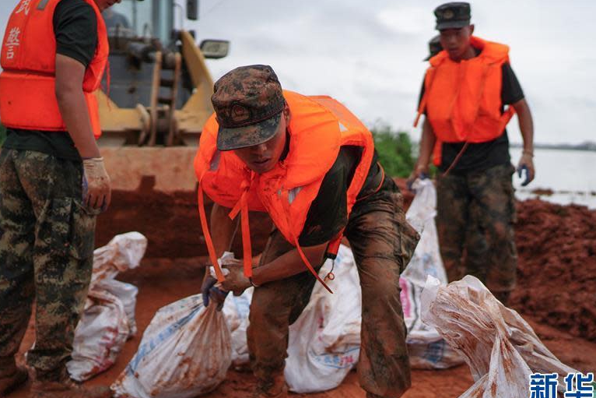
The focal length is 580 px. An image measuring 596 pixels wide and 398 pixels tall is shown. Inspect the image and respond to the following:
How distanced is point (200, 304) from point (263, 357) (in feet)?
1.47

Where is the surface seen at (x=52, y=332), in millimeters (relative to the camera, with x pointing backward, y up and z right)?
(-2619, -604, -1107)

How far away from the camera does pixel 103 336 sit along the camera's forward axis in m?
3.07

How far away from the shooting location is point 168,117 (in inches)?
177

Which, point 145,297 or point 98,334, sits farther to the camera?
point 145,297

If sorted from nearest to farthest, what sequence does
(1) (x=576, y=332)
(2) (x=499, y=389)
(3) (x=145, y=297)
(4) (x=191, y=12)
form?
(2) (x=499, y=389)
(1) (x=576, y=332)
(3) (x=145, y=297)
(4) (x=191, y=12)

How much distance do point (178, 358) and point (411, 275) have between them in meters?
1.65

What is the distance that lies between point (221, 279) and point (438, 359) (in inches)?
60.4

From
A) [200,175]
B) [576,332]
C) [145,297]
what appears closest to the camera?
[200,175]

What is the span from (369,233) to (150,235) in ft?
7.39

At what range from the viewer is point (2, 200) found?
2.62 metres

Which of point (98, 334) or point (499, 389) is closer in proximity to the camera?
point (499, 389)

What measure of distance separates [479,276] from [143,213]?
2.32 m

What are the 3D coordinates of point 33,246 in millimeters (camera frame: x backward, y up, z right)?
(-2691, -220, -1226)

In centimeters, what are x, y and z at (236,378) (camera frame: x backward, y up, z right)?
(-307, -95, -33)

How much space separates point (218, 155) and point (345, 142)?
510 millimetres

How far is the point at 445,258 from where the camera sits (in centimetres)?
386

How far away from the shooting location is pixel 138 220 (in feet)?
13.4

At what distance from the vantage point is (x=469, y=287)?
205cm

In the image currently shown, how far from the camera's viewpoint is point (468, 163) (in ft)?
12.1

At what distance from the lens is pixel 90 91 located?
2630 millimetres

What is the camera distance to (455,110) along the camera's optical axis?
3.65m
